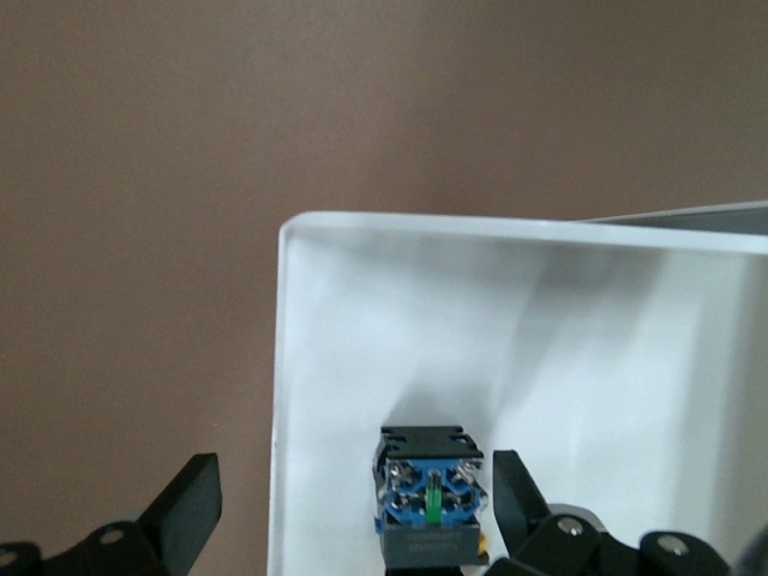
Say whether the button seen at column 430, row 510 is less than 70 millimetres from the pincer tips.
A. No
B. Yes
B. Yes
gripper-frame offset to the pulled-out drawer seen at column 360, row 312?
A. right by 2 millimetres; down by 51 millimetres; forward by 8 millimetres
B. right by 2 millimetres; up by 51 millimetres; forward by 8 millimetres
B. right by 2 millimetres; up by 51 millimetres; forward by 8 millimetres
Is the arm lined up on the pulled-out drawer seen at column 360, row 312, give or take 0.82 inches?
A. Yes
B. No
B. No
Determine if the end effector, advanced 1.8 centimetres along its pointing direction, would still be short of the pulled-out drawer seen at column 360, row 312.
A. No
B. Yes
A. No
